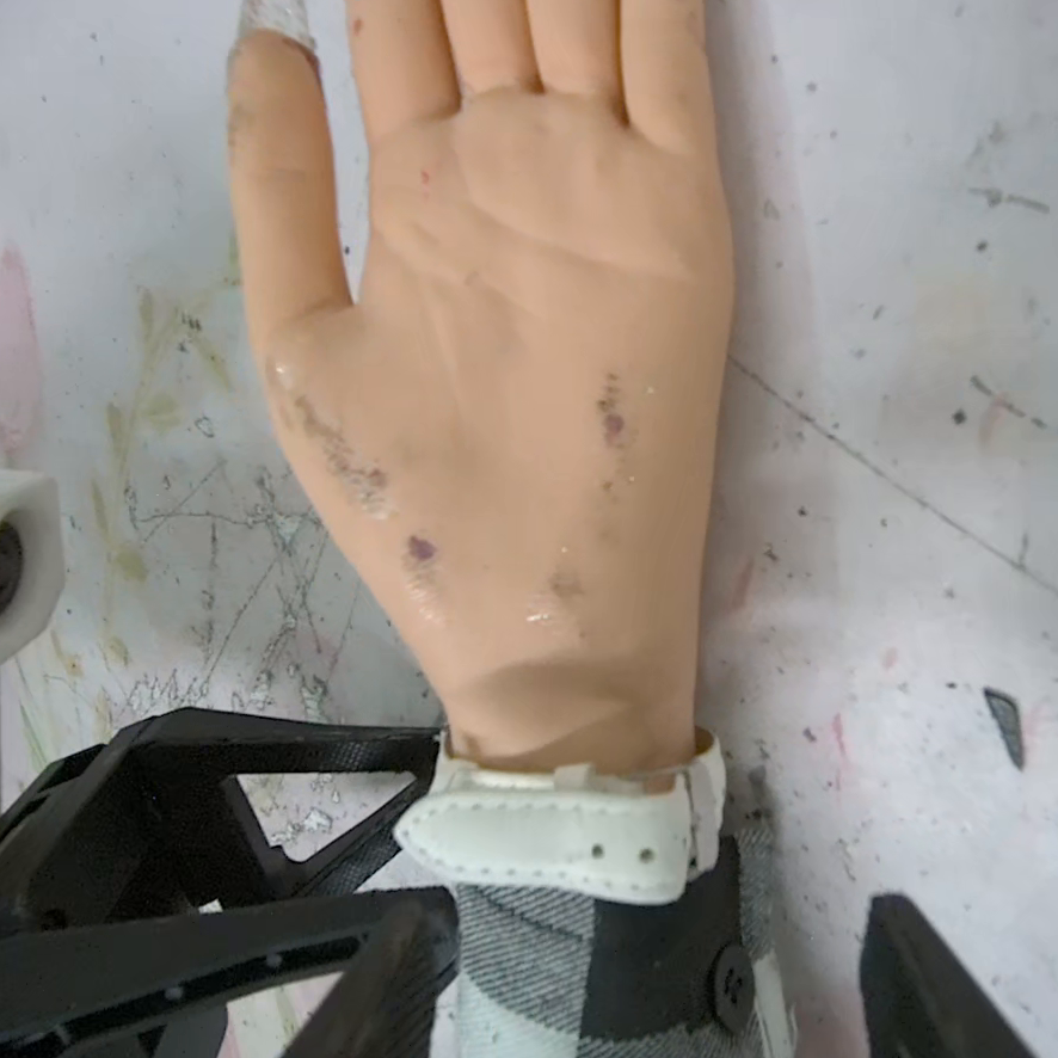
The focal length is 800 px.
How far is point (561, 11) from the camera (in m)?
0.13
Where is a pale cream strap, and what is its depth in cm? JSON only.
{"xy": [580, 830], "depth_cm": 12.7}
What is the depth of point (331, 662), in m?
0.25
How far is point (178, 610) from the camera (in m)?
0.31
